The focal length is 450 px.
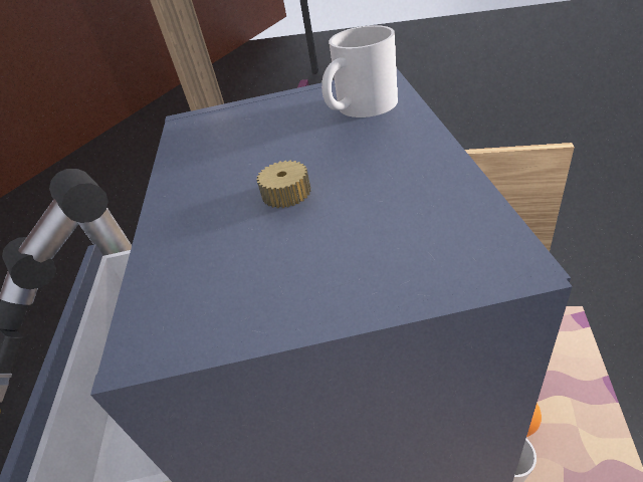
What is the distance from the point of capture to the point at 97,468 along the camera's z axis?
21.22 inches

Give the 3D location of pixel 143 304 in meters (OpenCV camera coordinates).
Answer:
(-0.132, 0.047, 0.332)

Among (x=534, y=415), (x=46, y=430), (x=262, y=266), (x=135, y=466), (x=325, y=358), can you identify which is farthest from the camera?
(x=534, y=415)

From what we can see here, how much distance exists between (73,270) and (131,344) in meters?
2.320

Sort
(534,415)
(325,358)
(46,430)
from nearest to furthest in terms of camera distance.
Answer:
(325,358), (46,430), (534,415)

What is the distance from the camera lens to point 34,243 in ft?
2.475

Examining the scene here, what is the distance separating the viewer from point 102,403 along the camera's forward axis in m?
0.286

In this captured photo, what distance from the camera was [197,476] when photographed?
36.7 centimetres

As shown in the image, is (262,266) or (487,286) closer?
(487,286)

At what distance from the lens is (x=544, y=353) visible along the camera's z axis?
0.328 m

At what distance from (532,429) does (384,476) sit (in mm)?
441

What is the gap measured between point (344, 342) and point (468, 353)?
95 mm

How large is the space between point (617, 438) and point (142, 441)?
30.90 inches

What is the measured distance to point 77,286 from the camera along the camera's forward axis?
609mm

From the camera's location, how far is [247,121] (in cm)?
54.4

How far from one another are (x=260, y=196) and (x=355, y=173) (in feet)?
0.298

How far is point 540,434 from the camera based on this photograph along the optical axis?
77.8 centimetres

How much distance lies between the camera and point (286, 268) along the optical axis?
1.106 ft

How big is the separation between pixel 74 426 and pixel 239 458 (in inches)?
10.74

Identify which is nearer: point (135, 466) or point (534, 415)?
point (135, 466)

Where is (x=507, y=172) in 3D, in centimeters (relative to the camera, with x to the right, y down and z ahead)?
(45.0, -16.6, 108.1)

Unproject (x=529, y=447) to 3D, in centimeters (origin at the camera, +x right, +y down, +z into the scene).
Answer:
(31.3, 31.0, 67.3)
